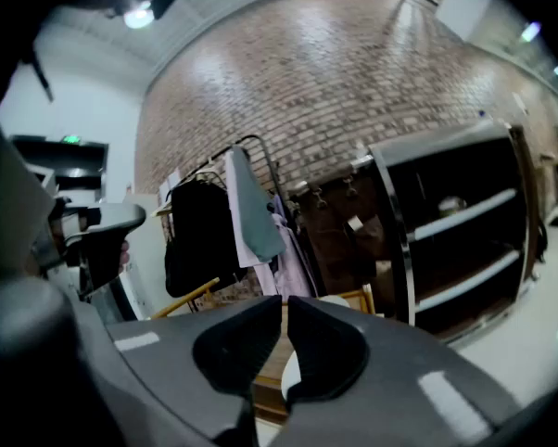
range to the surface at (241, 207) (m): 0.509
range to the surface at (274, 242) (m): 0.482
range to the surface at (281, 270) (m): 0.589
range to the surface at (214, 134) (m): 1.093
range to the surface at (324, 114) (m): 0.782
